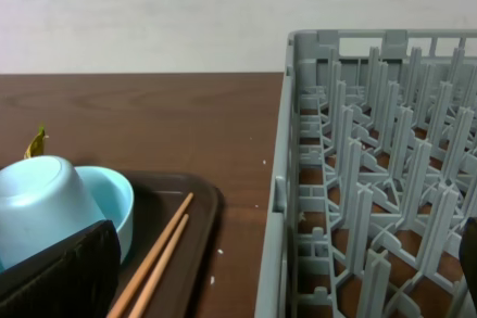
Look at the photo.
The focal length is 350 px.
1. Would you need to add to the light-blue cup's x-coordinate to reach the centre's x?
yes
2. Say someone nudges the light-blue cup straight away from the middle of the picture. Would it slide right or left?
left
